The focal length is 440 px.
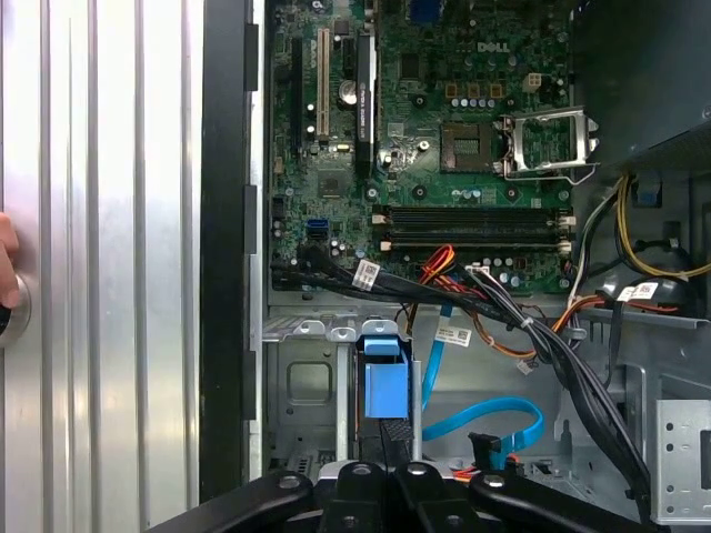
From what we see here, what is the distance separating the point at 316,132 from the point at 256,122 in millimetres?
153

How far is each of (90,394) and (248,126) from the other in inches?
11.56

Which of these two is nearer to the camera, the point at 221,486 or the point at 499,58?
the point at 221,486

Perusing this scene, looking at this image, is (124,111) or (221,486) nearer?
(221,486)

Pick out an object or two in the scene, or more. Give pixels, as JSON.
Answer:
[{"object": "blue wire", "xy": [496, 404]}]

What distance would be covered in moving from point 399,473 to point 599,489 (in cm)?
29.3

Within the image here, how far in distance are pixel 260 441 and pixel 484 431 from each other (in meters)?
0.234

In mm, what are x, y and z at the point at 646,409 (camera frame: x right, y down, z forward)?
(180, 85, 267)

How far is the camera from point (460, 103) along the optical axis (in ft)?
1.178

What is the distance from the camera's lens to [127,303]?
0.369 meters

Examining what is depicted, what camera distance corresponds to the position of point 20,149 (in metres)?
0.368

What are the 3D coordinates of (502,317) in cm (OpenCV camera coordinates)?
(10.3, 3.1, 30.3)

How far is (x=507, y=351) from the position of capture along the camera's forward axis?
13.84 inches

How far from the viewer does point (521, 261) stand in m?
0.352

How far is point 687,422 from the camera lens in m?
0.212

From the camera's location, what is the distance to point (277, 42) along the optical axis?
358 mm

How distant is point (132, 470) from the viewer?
0.368 metres

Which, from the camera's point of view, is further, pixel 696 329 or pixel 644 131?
pixel 644 131
